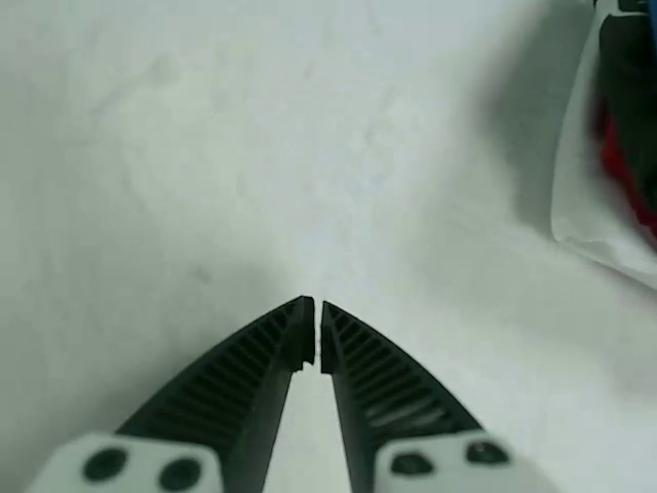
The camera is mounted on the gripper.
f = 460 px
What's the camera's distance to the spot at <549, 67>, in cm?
20.6
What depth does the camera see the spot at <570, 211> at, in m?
0.166
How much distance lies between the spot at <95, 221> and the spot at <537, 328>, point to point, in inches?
6.2
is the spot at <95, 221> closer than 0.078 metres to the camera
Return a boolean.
false
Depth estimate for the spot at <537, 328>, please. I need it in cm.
17.1
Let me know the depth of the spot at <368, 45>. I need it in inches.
7.4
